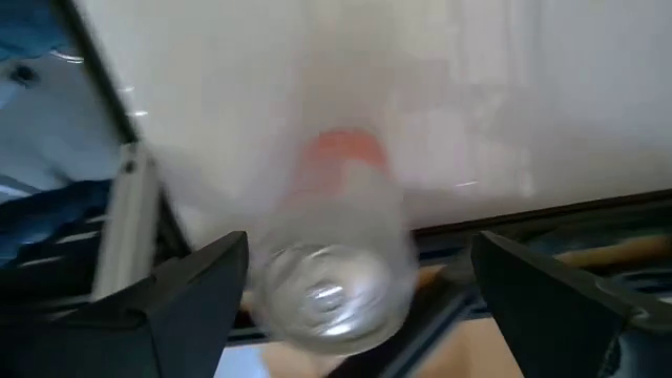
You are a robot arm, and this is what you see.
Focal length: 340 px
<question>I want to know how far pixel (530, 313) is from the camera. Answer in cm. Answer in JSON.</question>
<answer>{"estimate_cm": 8.3}</answer>
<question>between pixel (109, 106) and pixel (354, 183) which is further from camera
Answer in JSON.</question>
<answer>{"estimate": "pixel (109, 106)"}</answer>
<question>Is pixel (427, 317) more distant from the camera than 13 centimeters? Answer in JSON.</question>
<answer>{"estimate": true}</answer>
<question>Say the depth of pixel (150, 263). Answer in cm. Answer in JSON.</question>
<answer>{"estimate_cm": 21.9}</answer>
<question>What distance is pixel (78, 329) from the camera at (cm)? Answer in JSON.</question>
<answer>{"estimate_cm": 4.3}</answer>
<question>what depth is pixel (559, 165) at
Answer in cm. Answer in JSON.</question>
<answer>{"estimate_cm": 23.0}</answer>
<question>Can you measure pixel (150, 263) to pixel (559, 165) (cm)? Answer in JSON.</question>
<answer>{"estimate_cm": 27.8}</answer>
